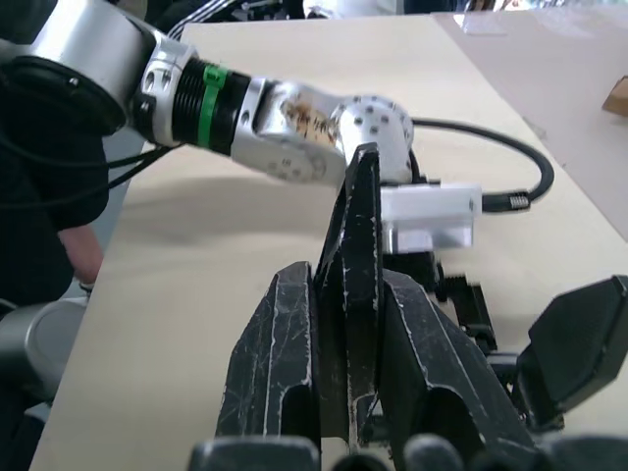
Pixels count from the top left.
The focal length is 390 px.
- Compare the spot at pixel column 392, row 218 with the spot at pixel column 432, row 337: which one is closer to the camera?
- The spot at pixel column 432, row 337.
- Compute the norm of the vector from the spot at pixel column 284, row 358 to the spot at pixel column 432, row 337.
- Roughly 2.5 cm.
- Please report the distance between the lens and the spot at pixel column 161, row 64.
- Roughly 22.8 cm.
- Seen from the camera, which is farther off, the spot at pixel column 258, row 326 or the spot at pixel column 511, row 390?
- The spot at pixel column 511, row 390.
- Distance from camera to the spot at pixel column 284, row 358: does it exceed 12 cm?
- No.
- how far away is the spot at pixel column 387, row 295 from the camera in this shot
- Roughly 8.0 cm.
